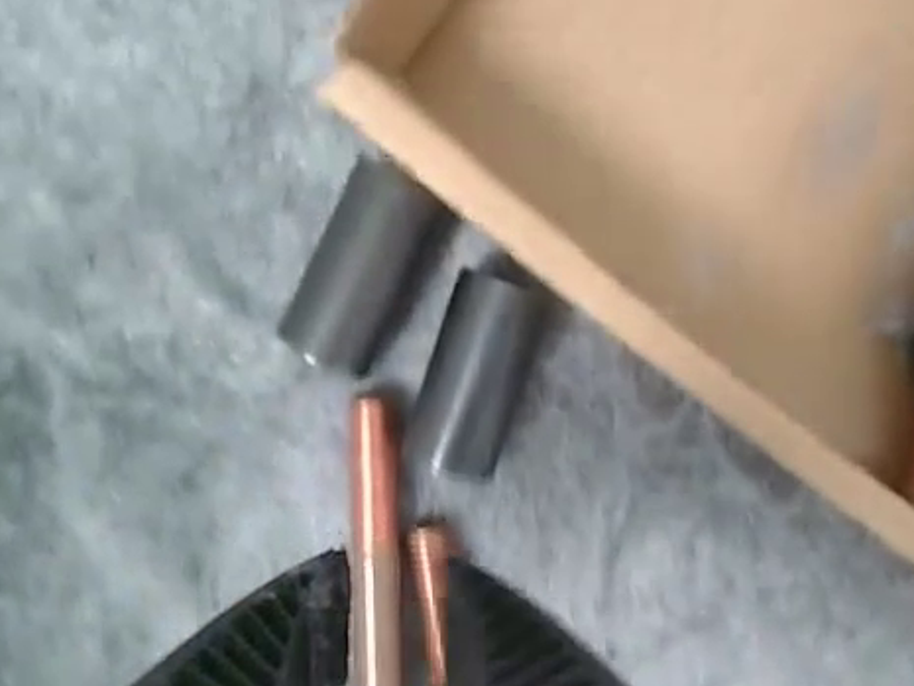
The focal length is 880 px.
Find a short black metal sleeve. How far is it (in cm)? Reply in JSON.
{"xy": [388, 219], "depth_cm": 15.1}
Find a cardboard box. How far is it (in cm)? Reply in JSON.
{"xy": [734, 160], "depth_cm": 15.8}
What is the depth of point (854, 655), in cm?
17.1
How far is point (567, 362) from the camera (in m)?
0.166
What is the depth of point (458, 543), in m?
0.172
